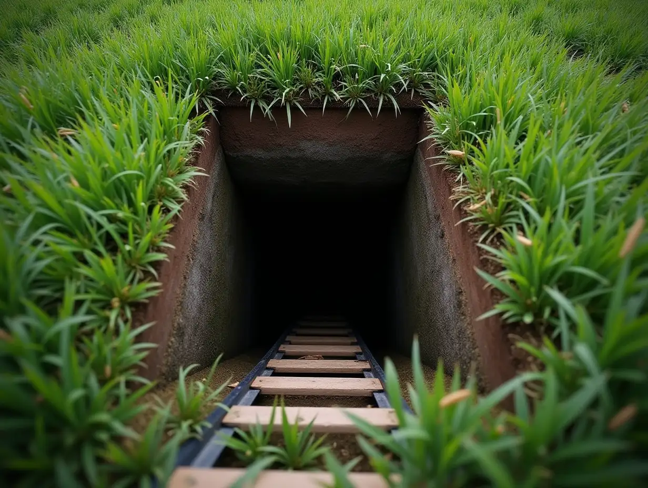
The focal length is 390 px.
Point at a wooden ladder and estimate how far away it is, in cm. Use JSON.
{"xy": [271, 382], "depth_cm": 96.0}
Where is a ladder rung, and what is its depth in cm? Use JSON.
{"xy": [267, 479], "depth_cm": 60.2}
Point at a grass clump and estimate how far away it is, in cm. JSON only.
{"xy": [284, 454], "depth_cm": 64.1}
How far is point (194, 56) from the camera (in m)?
1.186
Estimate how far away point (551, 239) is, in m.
0.699
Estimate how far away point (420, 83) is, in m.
1.254
